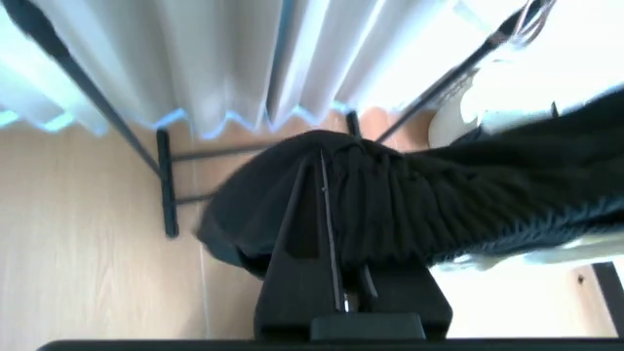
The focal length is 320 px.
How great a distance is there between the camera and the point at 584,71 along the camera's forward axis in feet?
4.348

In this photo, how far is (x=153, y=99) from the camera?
1.049 m

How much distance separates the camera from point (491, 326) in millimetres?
1275

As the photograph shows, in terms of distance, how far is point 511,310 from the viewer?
130.8 cm

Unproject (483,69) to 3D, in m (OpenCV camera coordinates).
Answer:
(0.683, -0.409, 1.259)

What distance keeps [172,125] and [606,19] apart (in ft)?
4.928

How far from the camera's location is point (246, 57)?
35.11 inches

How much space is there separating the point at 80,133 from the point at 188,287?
0.695 metres

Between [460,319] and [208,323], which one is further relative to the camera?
[460,319]

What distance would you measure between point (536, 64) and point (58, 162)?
5.952ft

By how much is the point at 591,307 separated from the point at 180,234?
1741 millimetres

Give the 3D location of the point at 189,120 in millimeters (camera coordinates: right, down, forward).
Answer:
(-451, -200, 1203)

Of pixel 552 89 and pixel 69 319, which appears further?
pixel 552 89

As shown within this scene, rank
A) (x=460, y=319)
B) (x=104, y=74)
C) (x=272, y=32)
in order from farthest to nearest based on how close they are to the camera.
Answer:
(x=460, y=319)
(x=104, y=74)
(x=272, y=32)

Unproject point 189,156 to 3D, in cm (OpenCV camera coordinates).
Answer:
(-45.3, -6.5, 121.0)

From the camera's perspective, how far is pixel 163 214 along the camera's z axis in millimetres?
1143

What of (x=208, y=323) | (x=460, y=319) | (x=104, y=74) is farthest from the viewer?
(x=460, y=319)

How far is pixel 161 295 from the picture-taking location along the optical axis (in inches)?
42.23

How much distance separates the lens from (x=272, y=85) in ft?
3.323

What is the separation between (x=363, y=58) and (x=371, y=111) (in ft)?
1.277

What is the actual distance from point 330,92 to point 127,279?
0.936 m

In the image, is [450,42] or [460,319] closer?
[450,42]

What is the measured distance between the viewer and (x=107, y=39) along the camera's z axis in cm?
73.5
